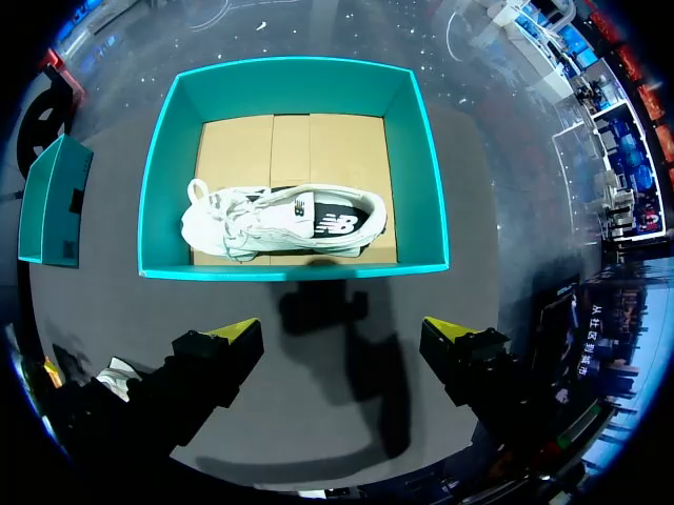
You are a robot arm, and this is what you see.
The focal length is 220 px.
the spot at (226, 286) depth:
32.6 cm
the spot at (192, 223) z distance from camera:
25.4 cm
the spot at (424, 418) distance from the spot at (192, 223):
58.8 cm
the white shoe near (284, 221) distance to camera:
24.8 cm
